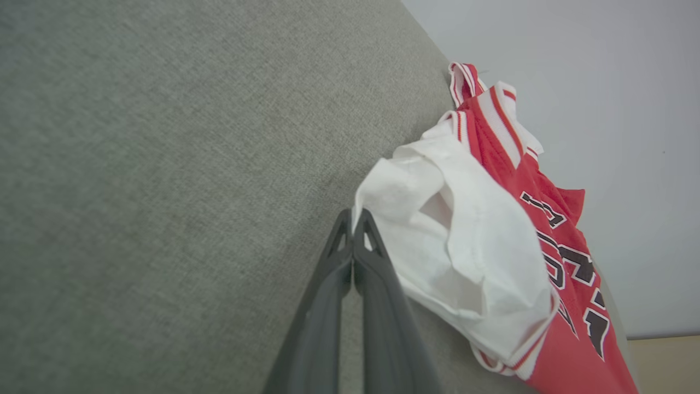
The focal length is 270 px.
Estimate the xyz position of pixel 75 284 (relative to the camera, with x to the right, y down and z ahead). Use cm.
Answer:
(-7.3, 2.5, 6.8)

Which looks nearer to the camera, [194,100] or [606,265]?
[194,100]

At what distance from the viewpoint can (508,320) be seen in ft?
0.384

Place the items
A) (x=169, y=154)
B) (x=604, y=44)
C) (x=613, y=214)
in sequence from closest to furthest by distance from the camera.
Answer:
(x=169, y=154)
(x=604, y=44)
(x=613, y=214)

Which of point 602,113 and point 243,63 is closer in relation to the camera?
point 243,63

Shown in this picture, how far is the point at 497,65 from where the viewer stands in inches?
19.61

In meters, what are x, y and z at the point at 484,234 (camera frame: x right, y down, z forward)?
(0.060, 0.019, 0.116)

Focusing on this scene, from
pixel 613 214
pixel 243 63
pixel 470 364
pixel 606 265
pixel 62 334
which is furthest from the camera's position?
pixel 606 265

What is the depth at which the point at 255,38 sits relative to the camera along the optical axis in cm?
12.3

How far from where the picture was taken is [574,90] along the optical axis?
0.484 meters

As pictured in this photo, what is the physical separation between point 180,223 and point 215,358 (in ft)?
0.143

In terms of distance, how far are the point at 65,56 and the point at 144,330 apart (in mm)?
89

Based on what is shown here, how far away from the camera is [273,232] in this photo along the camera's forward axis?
0.101 meters

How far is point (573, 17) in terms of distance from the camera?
414 millimetres

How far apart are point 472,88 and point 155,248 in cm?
27.0

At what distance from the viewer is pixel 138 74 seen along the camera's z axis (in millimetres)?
90

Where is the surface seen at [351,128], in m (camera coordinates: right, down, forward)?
(0.002, -0.032, 0.140)

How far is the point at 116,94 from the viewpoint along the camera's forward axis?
0.279ft

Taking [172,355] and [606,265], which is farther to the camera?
[606,265]

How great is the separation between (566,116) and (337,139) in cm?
60.2

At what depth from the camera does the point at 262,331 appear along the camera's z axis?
90mm
